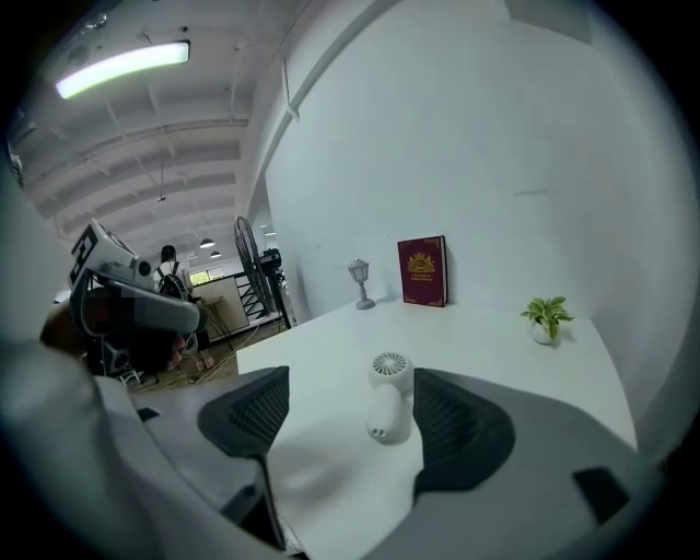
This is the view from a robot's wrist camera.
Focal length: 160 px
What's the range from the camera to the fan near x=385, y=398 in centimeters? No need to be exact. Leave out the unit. 19
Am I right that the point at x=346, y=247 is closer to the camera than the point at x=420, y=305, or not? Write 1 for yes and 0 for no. 0
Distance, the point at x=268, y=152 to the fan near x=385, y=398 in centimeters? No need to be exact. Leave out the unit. 198
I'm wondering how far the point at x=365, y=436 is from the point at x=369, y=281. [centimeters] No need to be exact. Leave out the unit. 65
